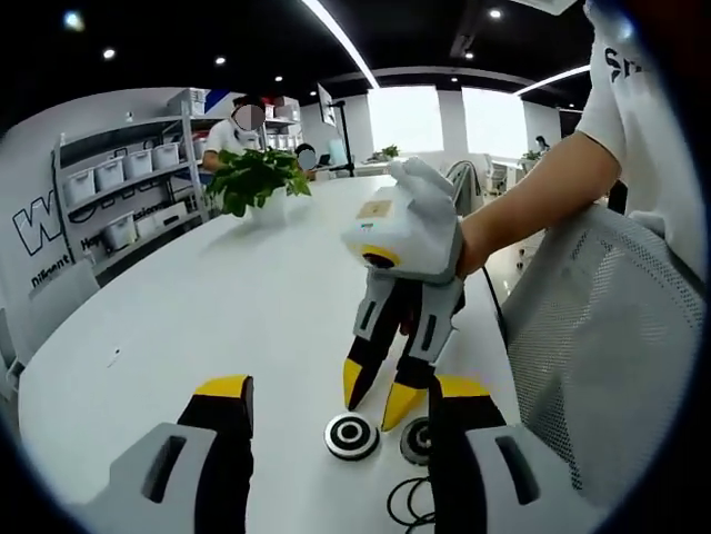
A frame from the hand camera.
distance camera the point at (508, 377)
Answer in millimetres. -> Approximately 187 millimetres.
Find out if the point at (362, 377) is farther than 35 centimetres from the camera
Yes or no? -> No.
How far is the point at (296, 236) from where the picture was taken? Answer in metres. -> Approximately 0.636 metres.
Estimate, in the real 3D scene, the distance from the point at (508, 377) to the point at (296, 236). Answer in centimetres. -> Approximately 58.8 centimetres.
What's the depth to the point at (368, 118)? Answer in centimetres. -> Approximately 484.8 centimetres.
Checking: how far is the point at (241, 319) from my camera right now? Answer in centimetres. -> Approximately 32.7 centimetres.
